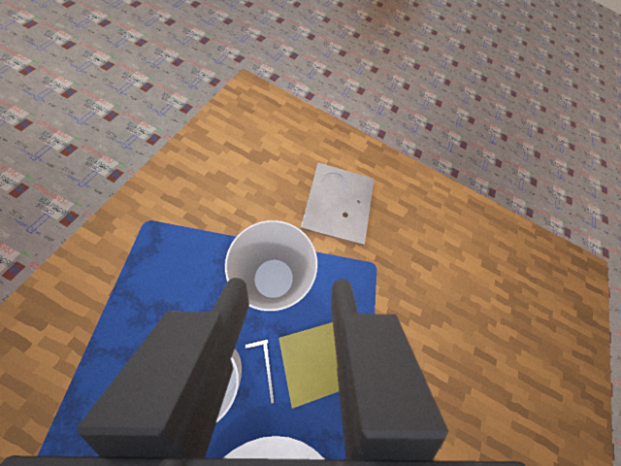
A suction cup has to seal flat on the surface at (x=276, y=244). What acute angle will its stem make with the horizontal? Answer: about 7 degrees
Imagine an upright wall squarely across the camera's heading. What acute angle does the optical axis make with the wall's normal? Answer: about 69 degrees
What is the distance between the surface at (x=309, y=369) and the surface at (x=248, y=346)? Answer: about 8.2 centimetres
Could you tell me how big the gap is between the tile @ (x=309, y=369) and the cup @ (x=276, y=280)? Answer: about 4.9 centimetres
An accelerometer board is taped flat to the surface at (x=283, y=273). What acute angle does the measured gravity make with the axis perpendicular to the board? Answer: about 0 degrees
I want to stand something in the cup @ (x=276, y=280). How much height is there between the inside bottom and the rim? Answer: about 11.4 centimetres
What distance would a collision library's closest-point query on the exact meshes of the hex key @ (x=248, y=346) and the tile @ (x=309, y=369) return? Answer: about 1.5 centimetres
